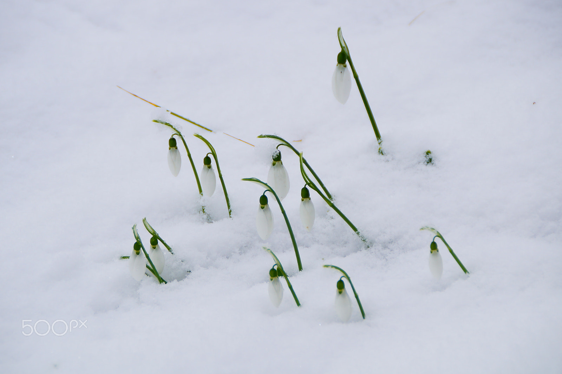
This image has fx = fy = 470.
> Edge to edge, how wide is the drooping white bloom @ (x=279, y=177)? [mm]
11 mm
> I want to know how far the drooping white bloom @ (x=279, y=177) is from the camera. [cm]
24.9 cm
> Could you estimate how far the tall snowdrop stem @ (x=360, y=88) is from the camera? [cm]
27.6 cm
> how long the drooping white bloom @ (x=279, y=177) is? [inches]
1.0 in
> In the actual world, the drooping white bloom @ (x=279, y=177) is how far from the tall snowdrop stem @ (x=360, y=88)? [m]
0.076 m
